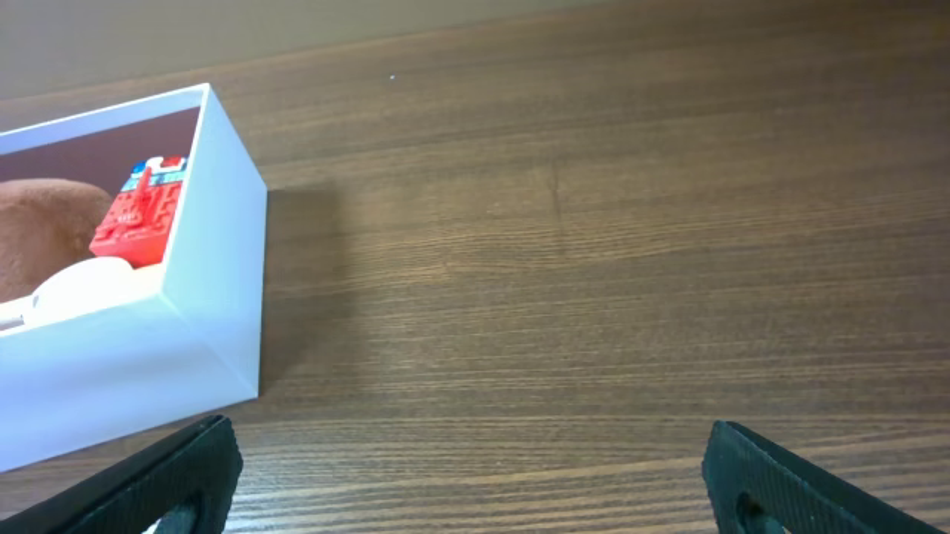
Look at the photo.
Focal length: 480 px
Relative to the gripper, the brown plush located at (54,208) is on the left.
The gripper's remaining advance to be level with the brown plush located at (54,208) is 7.2in.
